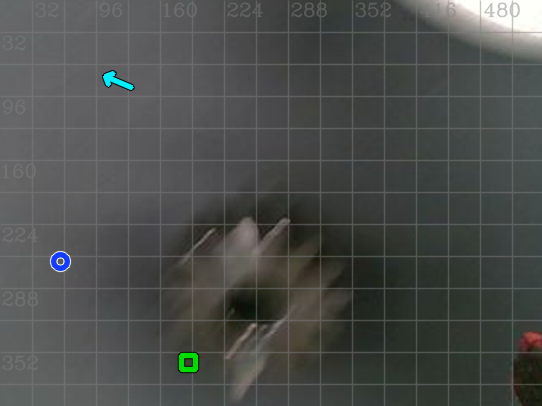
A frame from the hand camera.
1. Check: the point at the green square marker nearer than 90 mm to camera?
no
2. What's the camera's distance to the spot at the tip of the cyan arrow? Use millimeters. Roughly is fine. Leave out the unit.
145
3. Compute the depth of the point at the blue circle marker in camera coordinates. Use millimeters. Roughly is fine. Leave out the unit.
163
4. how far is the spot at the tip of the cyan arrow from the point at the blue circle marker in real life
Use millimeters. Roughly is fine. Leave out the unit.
51
